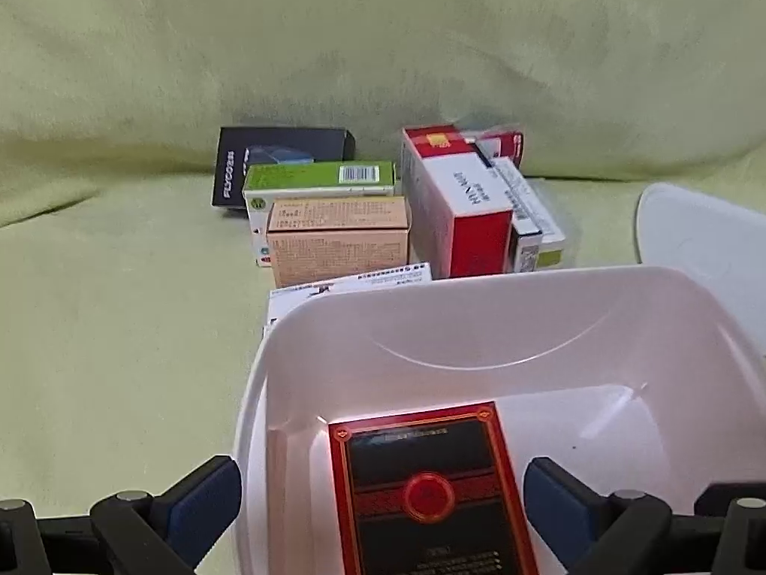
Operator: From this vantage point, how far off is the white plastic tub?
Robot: The white plastic tub lies at roughly 38.5 cm from the camera.
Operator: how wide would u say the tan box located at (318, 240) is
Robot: The width across the tan box located at (318, 240) works out to 6.2 cm.
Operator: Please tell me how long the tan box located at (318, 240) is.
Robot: Based on the photo, the length of the tan box located at (318, 240) is estimated at 10.6 cm.
